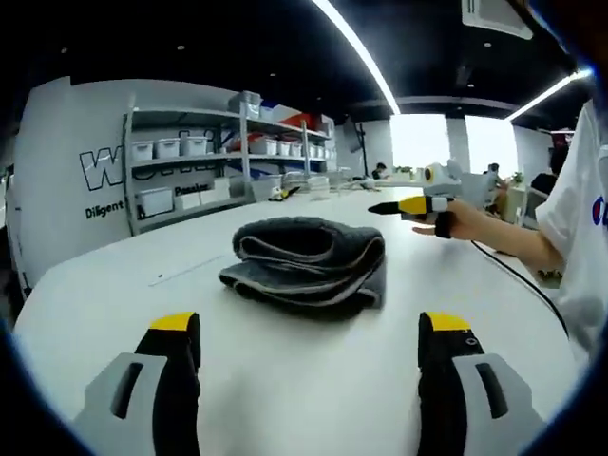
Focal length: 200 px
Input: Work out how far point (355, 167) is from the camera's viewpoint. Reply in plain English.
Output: The estimated depth of point (355, 167) from the camera is 241.8 in.
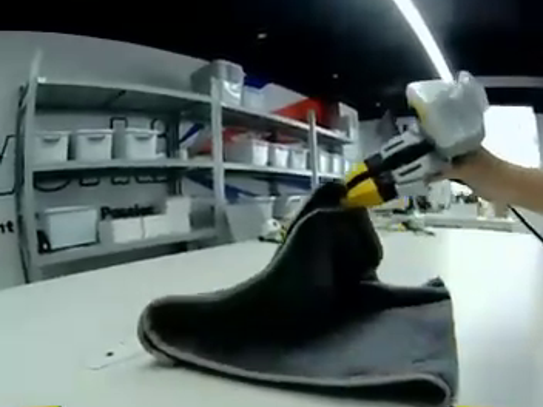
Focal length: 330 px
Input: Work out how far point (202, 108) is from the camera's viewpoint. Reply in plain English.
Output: The estimated depth of point (202, 108) from the camera is 113.9 in.
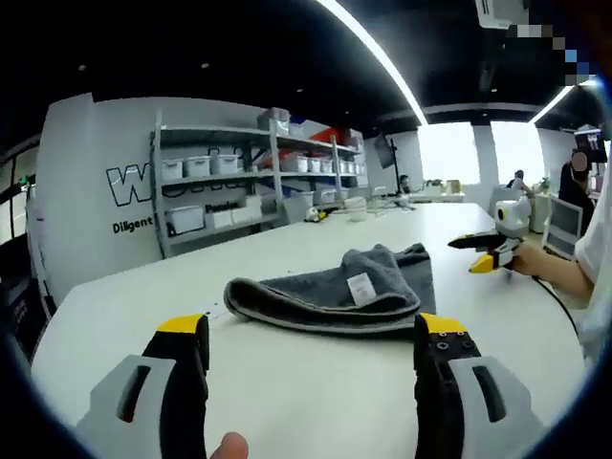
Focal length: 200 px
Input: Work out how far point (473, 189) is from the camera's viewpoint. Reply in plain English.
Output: The estimated depth of point (473, 189) from the camera is 173.8 in.
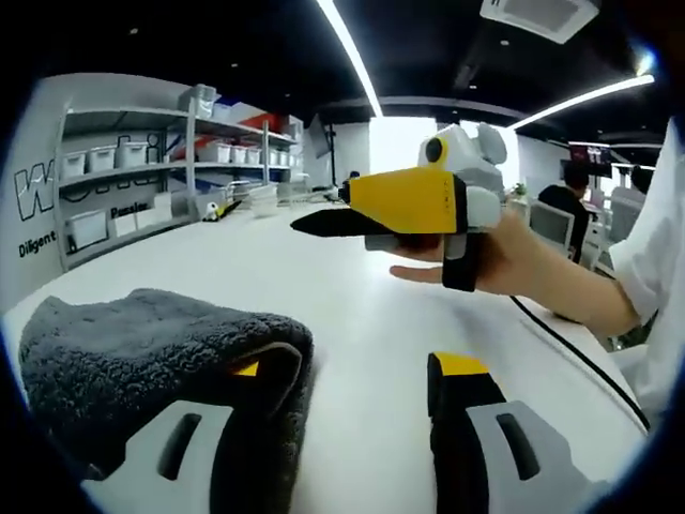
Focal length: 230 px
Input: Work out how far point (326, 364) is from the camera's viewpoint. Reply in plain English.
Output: The estimated depth of point (326, 364) from the camera is 5.8 in.
